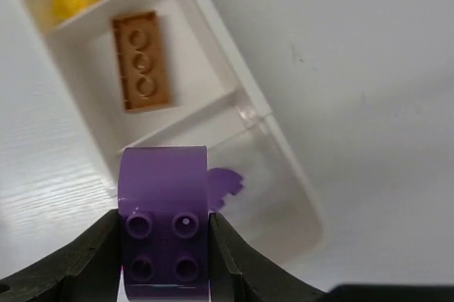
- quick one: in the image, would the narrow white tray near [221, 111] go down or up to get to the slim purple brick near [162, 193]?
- Down.
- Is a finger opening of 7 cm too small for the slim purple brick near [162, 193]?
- No.
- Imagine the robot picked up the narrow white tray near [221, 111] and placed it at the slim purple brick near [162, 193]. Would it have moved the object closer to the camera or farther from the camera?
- Closer.
